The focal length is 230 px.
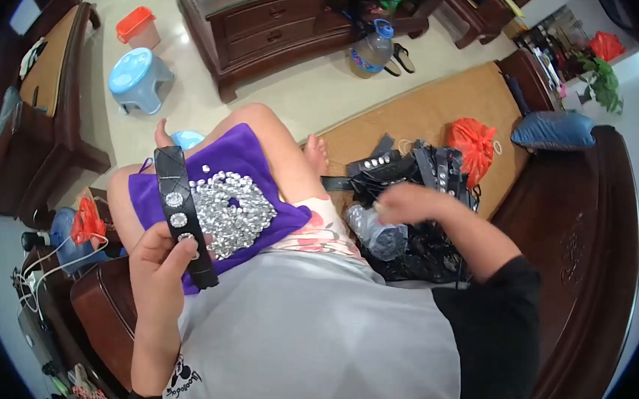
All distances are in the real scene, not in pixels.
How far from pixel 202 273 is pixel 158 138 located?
610mm

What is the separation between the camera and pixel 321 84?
1075mm

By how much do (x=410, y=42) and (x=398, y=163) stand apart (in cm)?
124.5

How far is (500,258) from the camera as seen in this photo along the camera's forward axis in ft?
0.804

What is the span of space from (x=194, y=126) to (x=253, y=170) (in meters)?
0.806

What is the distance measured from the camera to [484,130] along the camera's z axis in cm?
59.2

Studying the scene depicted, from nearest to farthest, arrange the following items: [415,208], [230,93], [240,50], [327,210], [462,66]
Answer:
[415,208] → [327,210] → [240,50] → [230,93] → [462,66]

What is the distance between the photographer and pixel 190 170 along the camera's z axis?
341mm

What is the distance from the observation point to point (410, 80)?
1.223 meters

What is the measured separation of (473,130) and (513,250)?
20.60 inches

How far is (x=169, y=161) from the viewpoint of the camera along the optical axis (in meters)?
0.189

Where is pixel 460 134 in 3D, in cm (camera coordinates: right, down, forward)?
(46.0, -20.8, 62.5)

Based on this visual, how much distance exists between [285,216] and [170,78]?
106.6 cm

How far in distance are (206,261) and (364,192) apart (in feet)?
1.369

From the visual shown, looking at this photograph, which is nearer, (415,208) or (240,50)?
(415,208)

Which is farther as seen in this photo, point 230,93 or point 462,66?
point 462,66

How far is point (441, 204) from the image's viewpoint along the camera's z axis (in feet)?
1.042

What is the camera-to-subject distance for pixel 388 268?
51.6 cm

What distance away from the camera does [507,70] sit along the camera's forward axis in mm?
813

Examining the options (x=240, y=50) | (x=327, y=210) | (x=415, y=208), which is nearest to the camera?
(x=415, y=208)

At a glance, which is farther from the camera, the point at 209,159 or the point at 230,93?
the point at 230,93

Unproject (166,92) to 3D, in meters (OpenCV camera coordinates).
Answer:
(-0.777, -0.530, 0.871)

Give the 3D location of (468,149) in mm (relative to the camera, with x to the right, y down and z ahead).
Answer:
(468, -153, 597)
